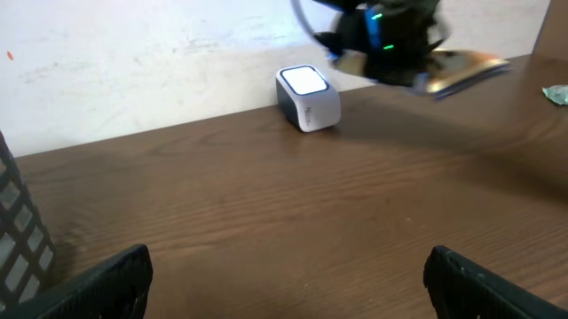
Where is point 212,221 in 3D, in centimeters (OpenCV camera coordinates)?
(-8.8, 7.3, 34.4)

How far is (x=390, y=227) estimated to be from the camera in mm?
322

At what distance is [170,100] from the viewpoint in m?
0.553

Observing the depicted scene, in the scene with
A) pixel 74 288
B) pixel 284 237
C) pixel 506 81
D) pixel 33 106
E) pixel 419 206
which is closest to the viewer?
pixel 74 288

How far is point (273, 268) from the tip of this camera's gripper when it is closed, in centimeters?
20.2

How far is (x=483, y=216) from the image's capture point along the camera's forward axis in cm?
32.7

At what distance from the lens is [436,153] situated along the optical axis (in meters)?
0.442

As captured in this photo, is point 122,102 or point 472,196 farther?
point 122,102

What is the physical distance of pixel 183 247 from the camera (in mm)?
312

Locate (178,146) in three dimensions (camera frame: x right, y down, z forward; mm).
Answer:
(-188, -24, 502)

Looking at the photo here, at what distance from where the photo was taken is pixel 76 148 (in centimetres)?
51.6

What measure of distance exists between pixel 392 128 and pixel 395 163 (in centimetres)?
11.4

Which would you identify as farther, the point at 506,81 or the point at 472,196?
the point at 506,81

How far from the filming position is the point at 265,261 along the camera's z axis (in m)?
0.291

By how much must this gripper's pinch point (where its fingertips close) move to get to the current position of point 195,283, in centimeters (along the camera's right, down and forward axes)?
(-8.5, 8.4, 17.8)

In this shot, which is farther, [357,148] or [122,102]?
[122,102]

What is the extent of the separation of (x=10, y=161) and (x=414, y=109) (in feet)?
1.977

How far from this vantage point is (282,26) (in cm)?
56.1

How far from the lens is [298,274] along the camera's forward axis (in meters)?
0.277

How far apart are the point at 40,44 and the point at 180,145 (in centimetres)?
25.8

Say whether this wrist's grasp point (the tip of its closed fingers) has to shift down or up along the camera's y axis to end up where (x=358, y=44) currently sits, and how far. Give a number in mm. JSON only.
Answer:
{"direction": "up", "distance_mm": 177}

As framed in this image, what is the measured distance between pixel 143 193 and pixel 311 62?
0.422 metres

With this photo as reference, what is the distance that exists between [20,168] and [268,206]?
427 millimetres

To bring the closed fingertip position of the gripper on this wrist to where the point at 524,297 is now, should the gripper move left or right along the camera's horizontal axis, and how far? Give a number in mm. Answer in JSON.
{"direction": "right", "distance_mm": 51}

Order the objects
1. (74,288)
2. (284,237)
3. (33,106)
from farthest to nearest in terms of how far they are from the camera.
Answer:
(33,106), (284,237), (74,288)

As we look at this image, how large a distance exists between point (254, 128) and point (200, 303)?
1.139 feet

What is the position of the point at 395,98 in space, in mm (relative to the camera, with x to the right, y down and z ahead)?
(239, -135, 630)
